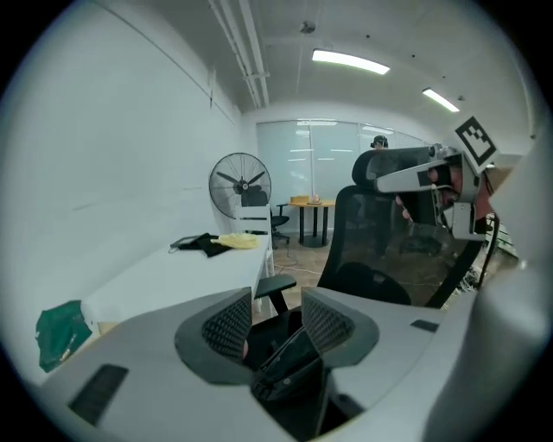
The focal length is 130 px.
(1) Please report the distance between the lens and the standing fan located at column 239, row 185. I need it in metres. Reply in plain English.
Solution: It's roughly 1.50m from the lens.
